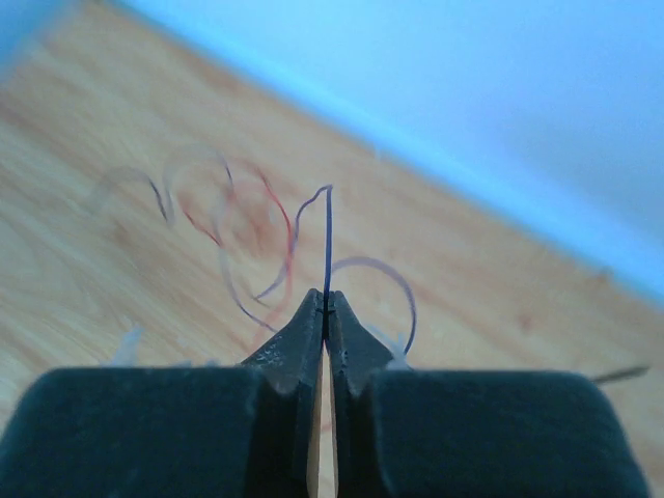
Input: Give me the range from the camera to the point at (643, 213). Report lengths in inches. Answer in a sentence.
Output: In this image, the depth of the point at (643, 213) is roughly 13.5 inches.
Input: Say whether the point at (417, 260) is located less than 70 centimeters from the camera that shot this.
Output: Yes
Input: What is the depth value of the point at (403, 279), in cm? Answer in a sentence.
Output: The camera sees the point at (403, 279) at a depth of 42.1 centimeters.
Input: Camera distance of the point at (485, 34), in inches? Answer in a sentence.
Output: The depth of the point at (485, 34) is 11.5 inches.
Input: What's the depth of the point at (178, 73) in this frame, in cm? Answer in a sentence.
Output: In this image, the depth of the point at (178, 73) is roughly 51.3 centimeters.
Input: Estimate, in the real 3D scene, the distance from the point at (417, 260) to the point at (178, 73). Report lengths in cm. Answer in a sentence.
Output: The actual distance between the point at (417, 260) and the point at (178, 73) is close to 38.1 centimeters.
